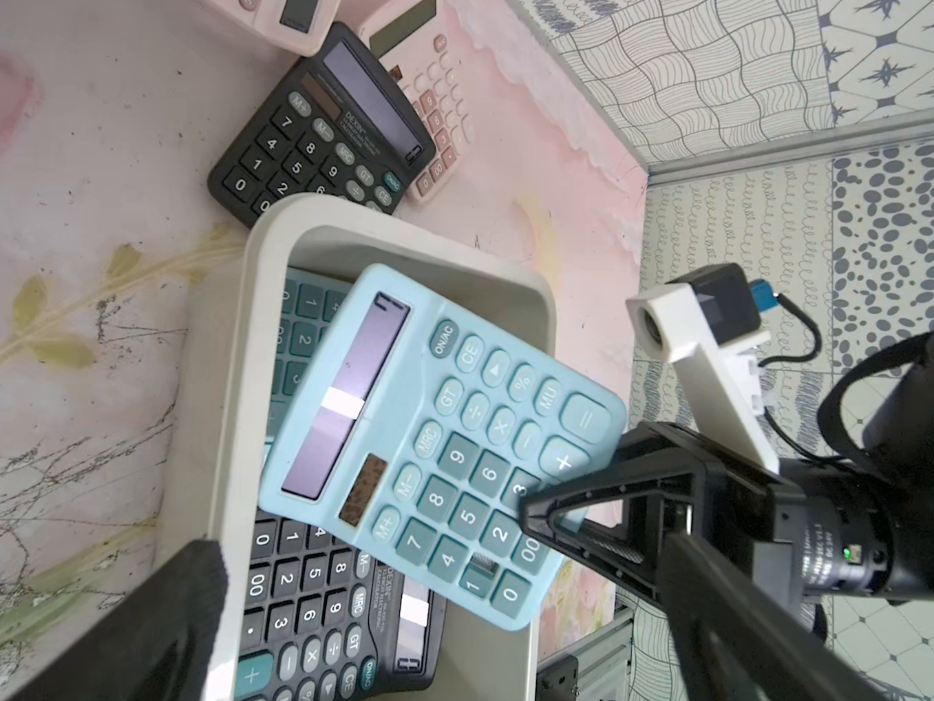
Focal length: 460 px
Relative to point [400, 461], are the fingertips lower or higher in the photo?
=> lower
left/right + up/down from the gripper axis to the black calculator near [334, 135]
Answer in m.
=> left 0.079, then up 0.036
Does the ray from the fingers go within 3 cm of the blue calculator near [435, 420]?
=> no
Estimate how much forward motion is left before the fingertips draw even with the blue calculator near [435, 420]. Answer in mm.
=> 110
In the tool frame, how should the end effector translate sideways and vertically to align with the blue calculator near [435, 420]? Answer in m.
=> left 0.004, then down 0.058
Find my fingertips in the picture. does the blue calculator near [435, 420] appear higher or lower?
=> higher
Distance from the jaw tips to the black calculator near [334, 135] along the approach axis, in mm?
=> 291
